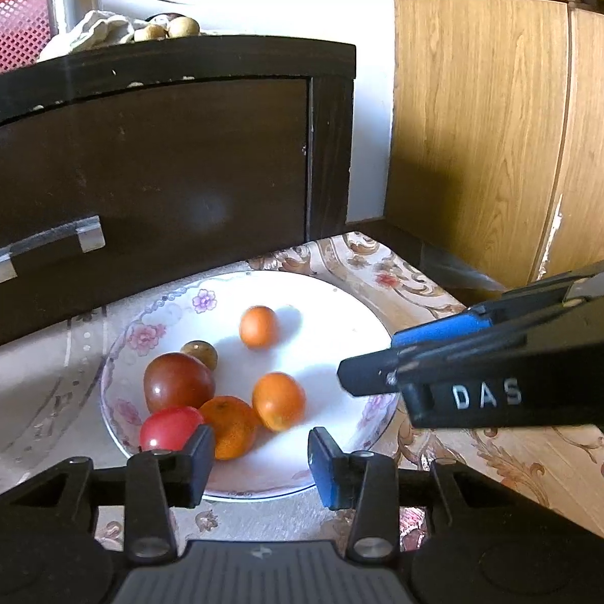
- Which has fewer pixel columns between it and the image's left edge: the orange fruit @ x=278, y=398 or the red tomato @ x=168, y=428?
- the red tomato
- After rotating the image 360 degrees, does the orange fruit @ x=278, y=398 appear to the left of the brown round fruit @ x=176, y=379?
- no
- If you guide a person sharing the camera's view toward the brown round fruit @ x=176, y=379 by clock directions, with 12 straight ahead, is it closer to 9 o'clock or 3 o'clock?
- 9 o'clock
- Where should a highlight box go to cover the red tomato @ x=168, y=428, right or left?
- left
